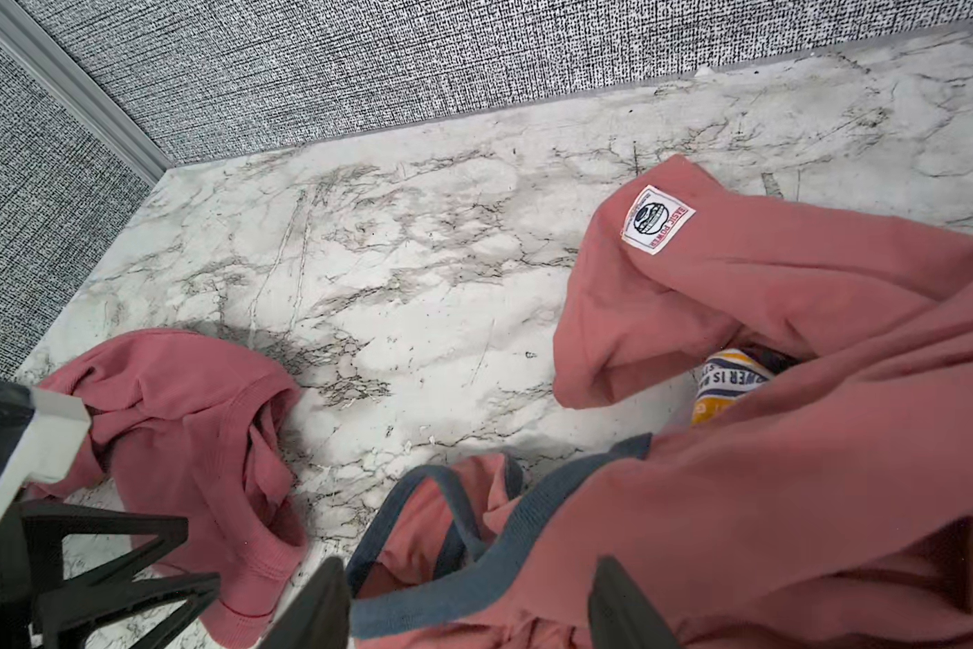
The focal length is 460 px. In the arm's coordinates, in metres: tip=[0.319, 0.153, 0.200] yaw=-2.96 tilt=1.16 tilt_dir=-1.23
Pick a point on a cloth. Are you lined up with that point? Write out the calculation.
Cloth: at (189, 399)
Where the gripper would land if it went straight down: (573, 642)
Error right in the picture ≈ -0.290 m
Error up in the picture ≈ 0.167 m
Picture right, in the arm's axes = (cos(yaw), sin(yaw)) = (cos(-2.96), sin(-2.96)) = (-0.984, -0.181)
Picture up, in the arm's axes = (-sin(yaw), cos(yaw)) = (0.181, -0.984)
Move = error right × picture right + error up × picture up = -0.290 × (-0.984, -0.181) + 0.167 × (0.181, -0.984) = (0.316, -0.112) m
Target = tip + move = (0.319, 0.153) + (0.316, -0.112) = (0.635, 0.041) m
Distance to move = √(0.316² + (-0.112)²) = 0.335 m
Lined up (within 0.02 m)? 0.335 ≥ 0.02, so no
